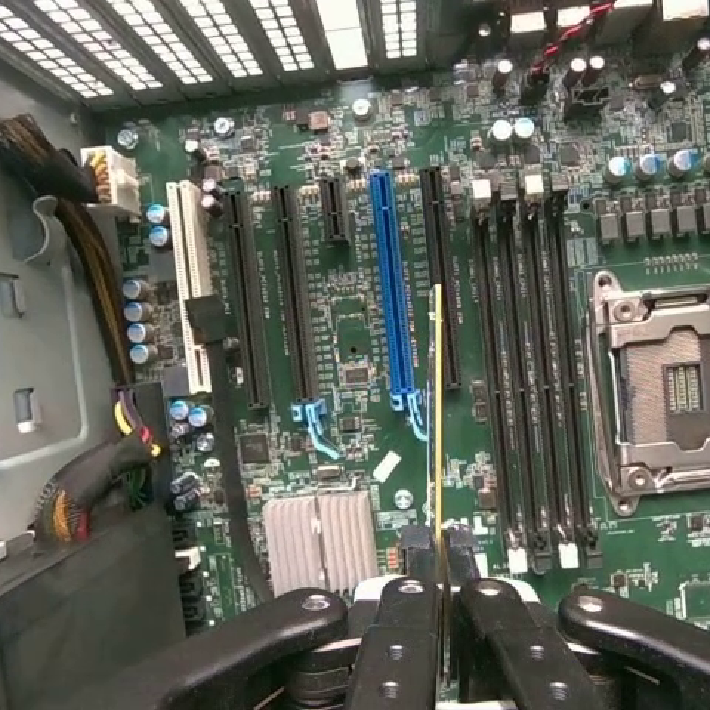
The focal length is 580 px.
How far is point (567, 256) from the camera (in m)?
0.24
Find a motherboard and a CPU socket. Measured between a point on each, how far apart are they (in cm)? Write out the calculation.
Motherboard: at (587, 221), depth ~ 24.1 cm
CPU socket: at (679, 358), depth ~ 23.9 cm
Offset in the image plane ~ 6.8 cm
Depth offset = 24.1 - 23.9 = 0.2 cm
Total distance = sqrt(offset in the image plane**2 + depth offset**2) = sqrt(6.8**2 + 0.2**2) = 6.8 cm
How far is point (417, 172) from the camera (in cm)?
24.3
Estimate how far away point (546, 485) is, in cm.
24.4
